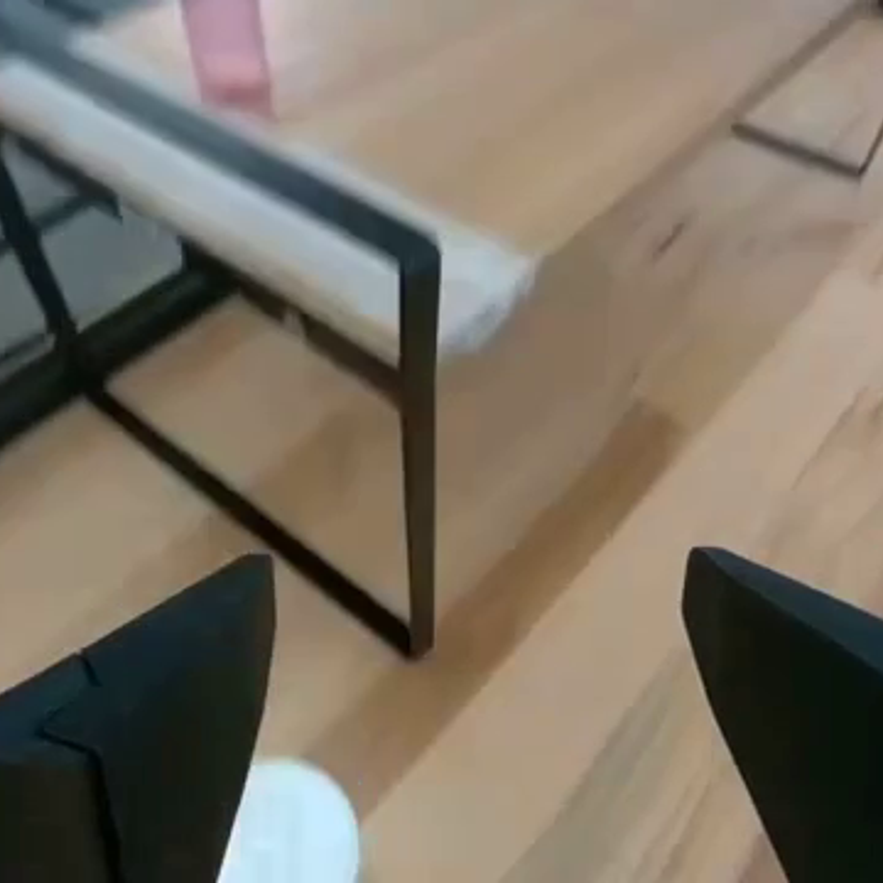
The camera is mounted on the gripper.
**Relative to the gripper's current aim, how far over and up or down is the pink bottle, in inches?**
Left by 2.4 inches / up by 3.1 inches.

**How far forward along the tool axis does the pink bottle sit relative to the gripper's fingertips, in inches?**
Roughly 6.8 inches.

